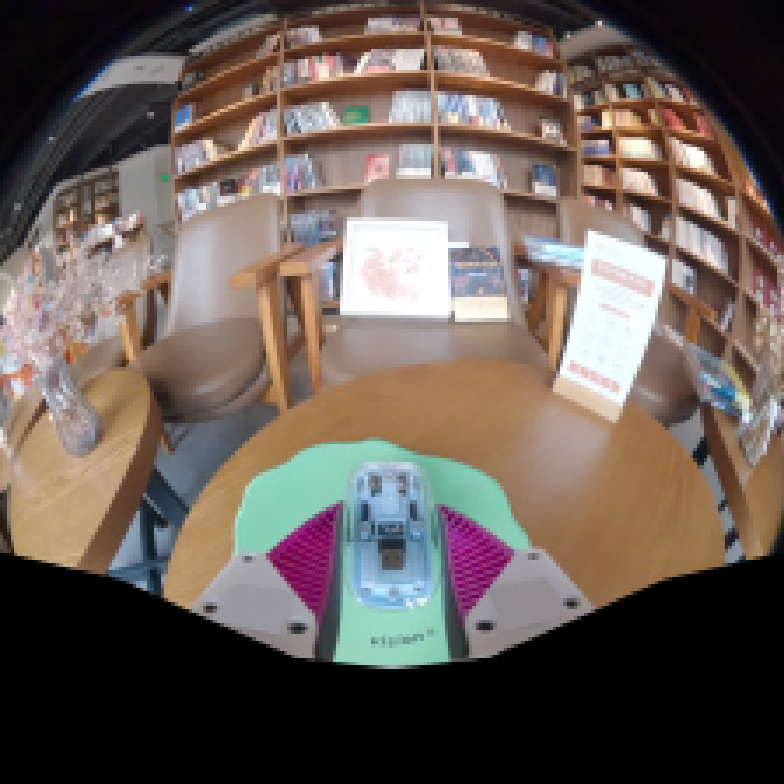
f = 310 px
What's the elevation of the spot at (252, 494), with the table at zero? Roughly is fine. It's 0 inches up.
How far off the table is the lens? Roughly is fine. The camera is at 9 inches.
